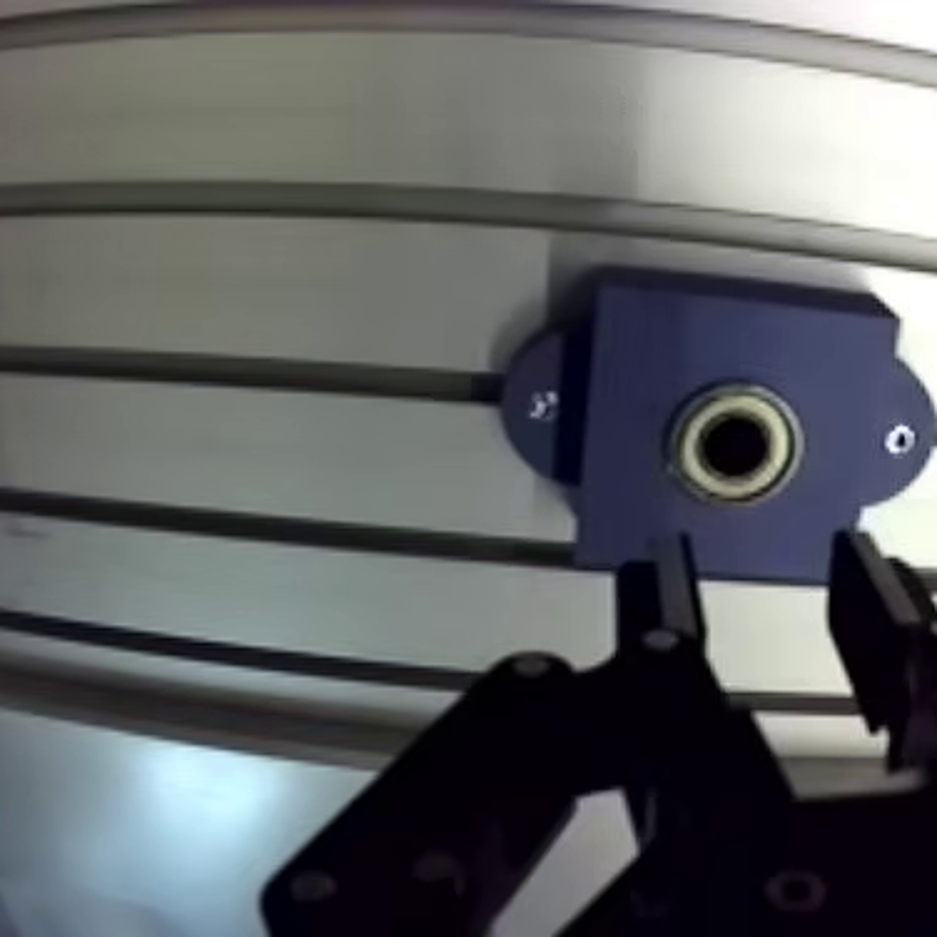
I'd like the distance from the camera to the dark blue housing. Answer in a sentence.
I'd estimate 0.231 m.
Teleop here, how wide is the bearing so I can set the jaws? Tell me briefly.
Just about 0.032 m.
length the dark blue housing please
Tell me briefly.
0.120 m, roughly.
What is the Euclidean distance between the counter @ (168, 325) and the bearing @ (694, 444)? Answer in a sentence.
That's roughly 0.151 m.
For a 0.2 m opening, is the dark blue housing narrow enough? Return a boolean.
True
